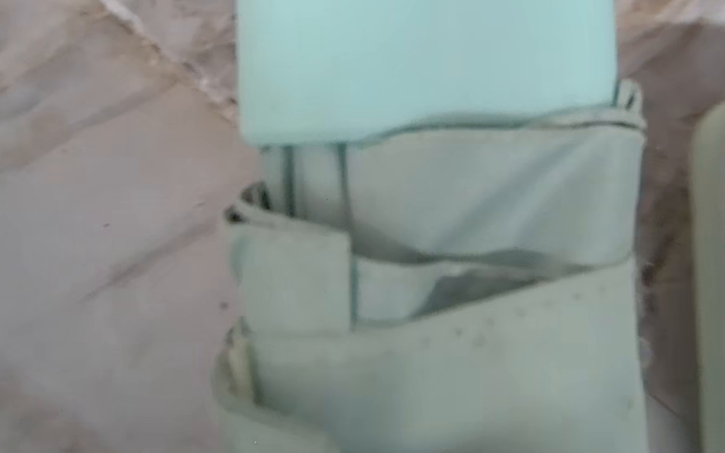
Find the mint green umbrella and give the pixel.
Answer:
(434,315)

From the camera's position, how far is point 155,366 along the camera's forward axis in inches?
6.19

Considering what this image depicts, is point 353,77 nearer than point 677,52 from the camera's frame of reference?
Yes

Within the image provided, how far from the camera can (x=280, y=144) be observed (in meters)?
0.067

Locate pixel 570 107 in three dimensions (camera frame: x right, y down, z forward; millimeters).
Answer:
(25, -13, 63)

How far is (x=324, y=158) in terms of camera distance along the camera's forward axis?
0.213 feet

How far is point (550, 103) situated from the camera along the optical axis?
0.206 ft

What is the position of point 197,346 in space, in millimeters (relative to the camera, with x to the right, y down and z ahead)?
(-41, 28, 156)

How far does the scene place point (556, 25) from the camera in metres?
0.063

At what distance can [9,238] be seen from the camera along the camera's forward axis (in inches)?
6.14

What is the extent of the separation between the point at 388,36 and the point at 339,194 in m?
0.018

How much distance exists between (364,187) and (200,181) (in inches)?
3.91

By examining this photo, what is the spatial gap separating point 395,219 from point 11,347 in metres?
0.133

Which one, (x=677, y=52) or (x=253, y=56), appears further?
(x=677, y=52)

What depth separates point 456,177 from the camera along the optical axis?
6.1 centimetres

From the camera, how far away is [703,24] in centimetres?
14.4

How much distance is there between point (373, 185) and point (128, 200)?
10.9 cm
